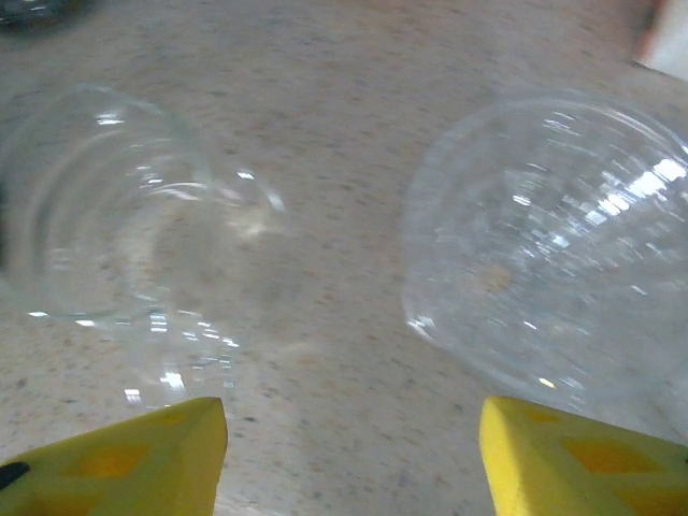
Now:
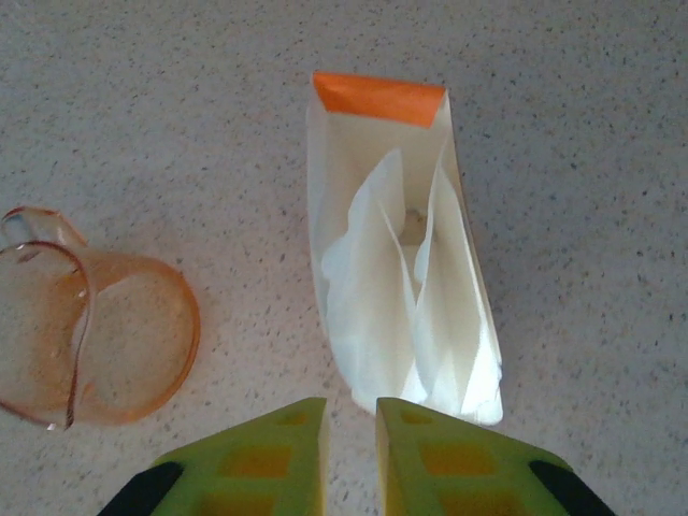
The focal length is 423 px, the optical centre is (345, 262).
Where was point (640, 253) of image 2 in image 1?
out of view
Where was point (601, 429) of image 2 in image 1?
out of view
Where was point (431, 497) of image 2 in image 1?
on the gripper
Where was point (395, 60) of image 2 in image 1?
out of view
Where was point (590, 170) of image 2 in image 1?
out of view
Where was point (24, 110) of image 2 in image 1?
out of view
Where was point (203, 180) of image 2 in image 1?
out of view
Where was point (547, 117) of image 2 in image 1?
out of view
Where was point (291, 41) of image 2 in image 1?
out of view
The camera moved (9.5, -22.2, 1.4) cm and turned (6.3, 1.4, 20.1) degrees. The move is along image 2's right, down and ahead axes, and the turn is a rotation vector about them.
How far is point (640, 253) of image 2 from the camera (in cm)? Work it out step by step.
In image 1: out of view, so can't triangulate
Depth ~ 24.7 cm
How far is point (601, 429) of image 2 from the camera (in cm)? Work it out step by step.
In image 1: out of view, so can't triangulate
Depth ~ 22.4 cm
